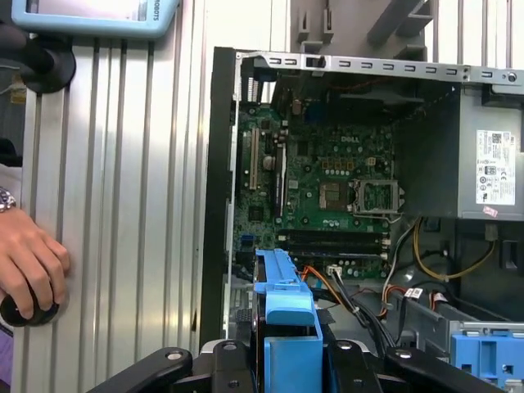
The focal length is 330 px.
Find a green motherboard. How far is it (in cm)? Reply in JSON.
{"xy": [313, 182], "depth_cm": 46.9}
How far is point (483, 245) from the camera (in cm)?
42.3
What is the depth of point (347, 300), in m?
0.411
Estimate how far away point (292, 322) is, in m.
0.121
